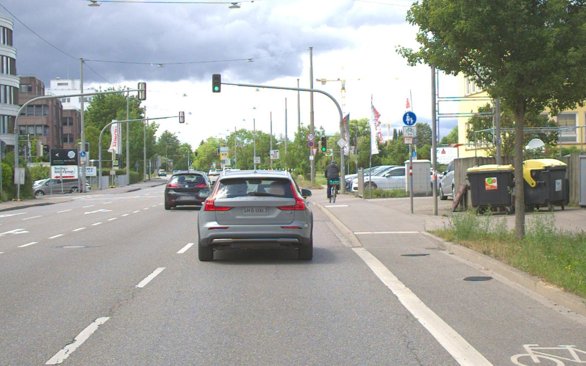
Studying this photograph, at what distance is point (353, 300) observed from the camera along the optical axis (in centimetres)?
1349

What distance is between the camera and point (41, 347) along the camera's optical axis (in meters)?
9.85

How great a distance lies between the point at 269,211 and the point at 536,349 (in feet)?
28.1

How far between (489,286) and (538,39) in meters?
6.69

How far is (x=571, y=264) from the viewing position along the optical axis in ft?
53.1

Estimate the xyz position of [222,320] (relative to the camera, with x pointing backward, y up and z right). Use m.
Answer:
(-11.62, -1.34, -0.69)

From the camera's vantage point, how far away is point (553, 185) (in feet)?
107

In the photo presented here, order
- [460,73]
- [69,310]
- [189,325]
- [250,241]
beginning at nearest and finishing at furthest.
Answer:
1. [189,325]
2. [69,310]
3. [250,241]
4. [460,73]

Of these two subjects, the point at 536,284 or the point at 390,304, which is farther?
the point at 536,284

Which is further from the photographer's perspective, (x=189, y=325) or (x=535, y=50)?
(x=535, y=50)

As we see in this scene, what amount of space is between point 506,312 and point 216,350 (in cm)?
400

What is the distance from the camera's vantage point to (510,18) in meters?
20.3

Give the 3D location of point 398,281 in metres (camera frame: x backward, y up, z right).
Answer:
(-15.67, -1.29, 1.39)

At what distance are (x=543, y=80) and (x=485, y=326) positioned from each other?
11.6 metres

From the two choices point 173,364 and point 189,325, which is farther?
point 189,325

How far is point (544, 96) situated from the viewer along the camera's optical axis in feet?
70.0

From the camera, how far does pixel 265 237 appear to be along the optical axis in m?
17.9

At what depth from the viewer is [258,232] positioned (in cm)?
1787

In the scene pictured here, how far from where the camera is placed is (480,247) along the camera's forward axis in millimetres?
20364

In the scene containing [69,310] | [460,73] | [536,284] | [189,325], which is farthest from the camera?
[460,73]

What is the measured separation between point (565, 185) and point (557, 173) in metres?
0.44

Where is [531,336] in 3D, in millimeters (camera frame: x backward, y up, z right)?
(-10689, -1365, 2131)

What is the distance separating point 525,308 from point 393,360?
148 inches
